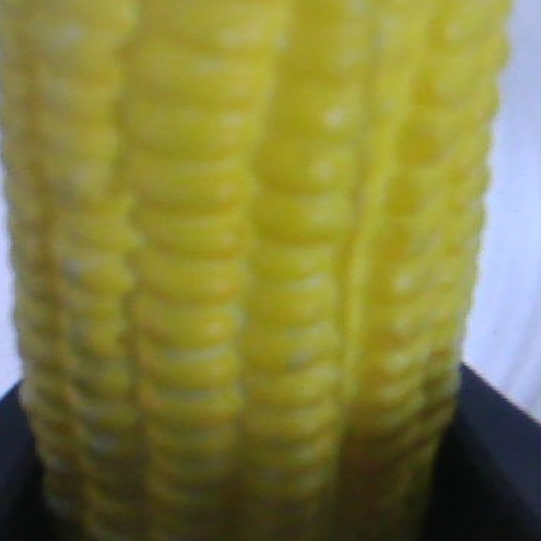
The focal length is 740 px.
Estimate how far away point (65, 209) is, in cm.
6.7
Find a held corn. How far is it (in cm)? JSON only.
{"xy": [257, 230], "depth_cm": 6.6}
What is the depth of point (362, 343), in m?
0.072
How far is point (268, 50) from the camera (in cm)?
6.0
